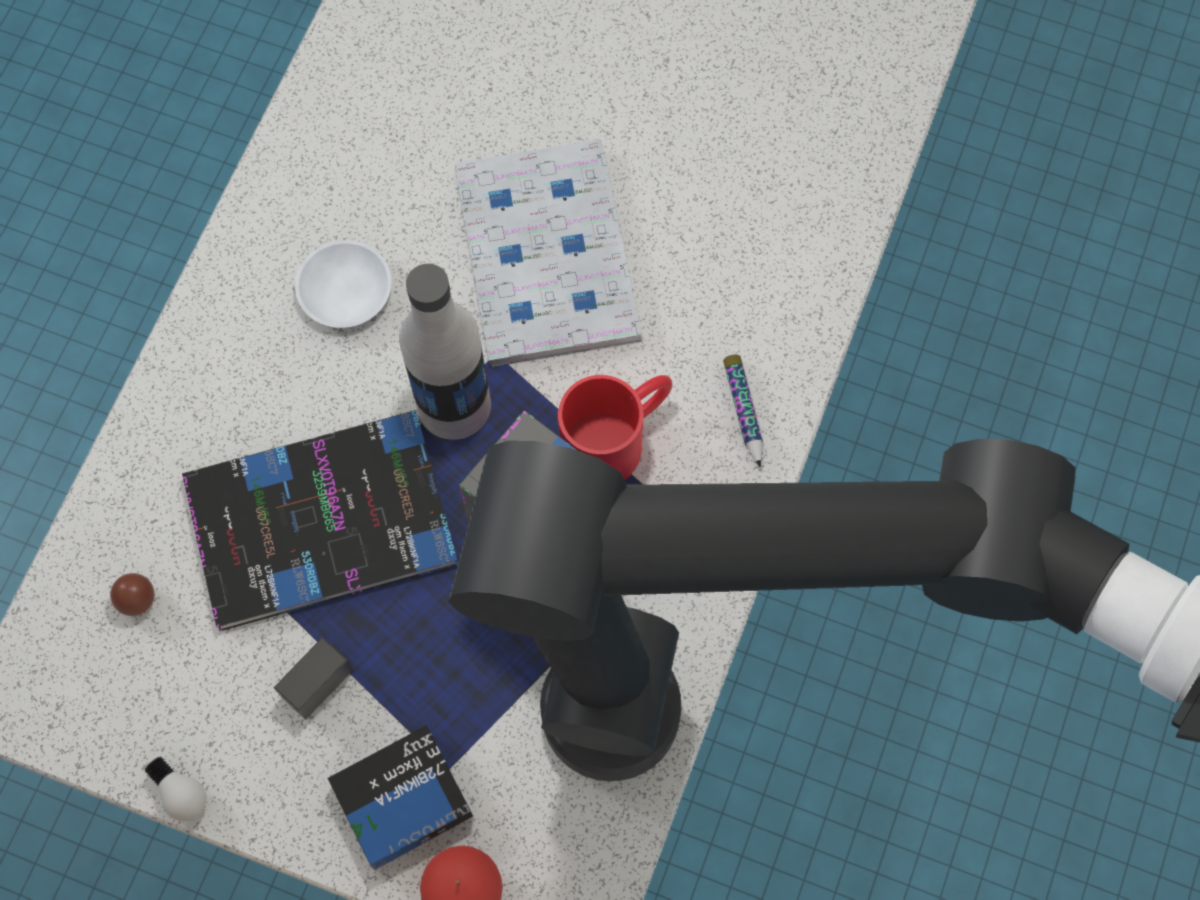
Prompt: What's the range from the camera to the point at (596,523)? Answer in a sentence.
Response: In this image, the depth of the point at (596,523) is roughly 0.98 m.

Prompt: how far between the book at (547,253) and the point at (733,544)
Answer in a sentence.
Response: The book at (547,253) and the point at (733,544) sit about 0.55 m from each other.

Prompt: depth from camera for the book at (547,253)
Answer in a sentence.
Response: The camera is separated from the book at (547,253) by 1.50 m.

